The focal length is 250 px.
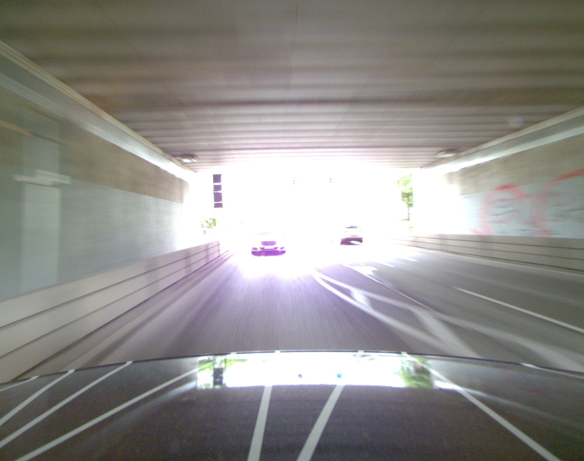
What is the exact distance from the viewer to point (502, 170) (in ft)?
35.8

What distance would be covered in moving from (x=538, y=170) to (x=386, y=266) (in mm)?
6481

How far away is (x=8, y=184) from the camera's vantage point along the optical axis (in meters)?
4.17

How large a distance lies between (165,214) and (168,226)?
0.57 metres

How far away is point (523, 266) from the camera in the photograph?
771cm

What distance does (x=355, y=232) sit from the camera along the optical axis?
15977 millimetres

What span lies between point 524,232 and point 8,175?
15.4 m

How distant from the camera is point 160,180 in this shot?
10272mm

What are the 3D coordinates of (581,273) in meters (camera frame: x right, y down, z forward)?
(6.86, 1.02, 6.35)

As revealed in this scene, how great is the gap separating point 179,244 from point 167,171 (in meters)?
3.65

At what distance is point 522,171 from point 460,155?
353 cm

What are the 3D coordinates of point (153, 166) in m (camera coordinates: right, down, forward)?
(-5.72, -2.60, 9.67)

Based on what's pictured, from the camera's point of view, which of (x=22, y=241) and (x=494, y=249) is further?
(x=494, y=249)

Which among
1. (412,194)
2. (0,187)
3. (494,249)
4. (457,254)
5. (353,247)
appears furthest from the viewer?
(412,194)

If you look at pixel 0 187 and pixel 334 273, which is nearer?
pixel 0 187

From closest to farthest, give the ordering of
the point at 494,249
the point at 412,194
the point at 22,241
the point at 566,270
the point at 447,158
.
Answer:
the point at 22,241 → the point at 566,270 → the point at 494,249 → the point at 447,158 → the point at 412,194

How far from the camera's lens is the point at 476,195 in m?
12.3

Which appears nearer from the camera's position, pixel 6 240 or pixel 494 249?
pixel 6 240

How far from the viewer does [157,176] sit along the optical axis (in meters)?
10.1

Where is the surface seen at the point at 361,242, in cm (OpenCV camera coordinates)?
(430, 75, 1592)

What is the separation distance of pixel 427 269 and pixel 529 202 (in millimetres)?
5097

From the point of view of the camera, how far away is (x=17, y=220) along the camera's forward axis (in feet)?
14.2

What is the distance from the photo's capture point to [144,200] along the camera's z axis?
896cm
